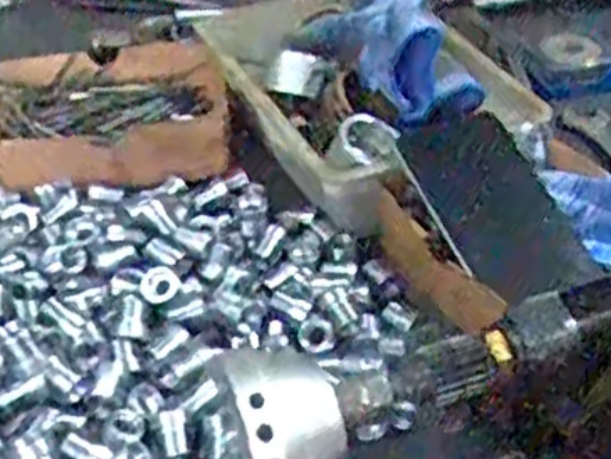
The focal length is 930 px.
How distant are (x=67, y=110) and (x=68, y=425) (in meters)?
0.310

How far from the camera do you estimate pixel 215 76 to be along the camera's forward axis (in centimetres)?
70.7

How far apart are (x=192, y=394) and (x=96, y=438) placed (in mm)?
51

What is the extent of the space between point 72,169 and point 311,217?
0.562 ft

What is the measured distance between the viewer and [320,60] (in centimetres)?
69.4

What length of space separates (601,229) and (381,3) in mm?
246

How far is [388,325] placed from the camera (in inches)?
21.10

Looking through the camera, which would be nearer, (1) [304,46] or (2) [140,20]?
(1) [304,46]

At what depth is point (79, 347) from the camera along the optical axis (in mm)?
491

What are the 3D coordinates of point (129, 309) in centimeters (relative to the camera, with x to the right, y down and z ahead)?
(-9.5, 4.3, 51.3)

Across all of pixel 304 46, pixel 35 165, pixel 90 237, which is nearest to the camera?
pixel 90 237

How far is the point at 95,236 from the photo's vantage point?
585 mm

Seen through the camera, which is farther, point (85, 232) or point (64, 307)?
point (85, 232)

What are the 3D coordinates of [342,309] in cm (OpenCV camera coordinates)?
(2.1, 4.6, 53.2)

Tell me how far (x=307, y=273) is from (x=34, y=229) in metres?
0.178

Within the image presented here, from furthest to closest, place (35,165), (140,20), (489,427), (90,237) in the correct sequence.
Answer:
(140,20), (35,165), (90,237), (489,427)

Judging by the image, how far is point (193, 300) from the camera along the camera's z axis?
53.1 centimetres

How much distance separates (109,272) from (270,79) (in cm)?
21.7

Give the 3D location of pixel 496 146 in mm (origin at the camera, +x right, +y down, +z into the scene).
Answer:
(128, -56, 619)

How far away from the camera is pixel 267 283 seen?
566 mm

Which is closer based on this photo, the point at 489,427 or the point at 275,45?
the point at 489,427

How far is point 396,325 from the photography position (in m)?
0.536

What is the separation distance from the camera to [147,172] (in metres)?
0.664
